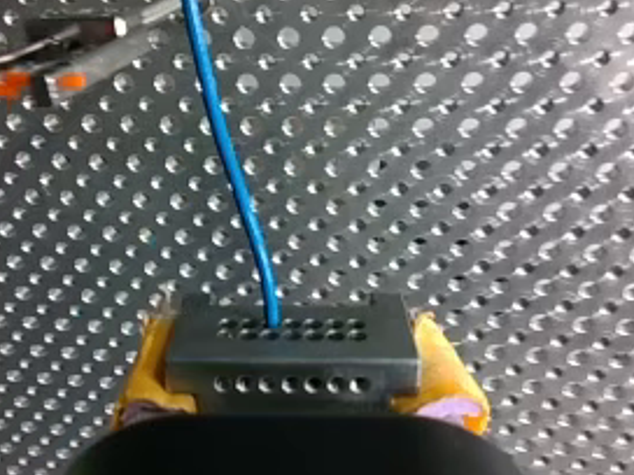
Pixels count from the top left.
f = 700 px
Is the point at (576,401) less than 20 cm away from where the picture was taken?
no

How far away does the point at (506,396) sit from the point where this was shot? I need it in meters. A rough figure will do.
0.38 m

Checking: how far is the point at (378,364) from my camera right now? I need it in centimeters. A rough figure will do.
11 cm

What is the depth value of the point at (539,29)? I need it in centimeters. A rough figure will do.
30 cm

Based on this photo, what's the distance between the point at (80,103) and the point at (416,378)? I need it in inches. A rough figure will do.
11 in

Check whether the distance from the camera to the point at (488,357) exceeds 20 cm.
yes

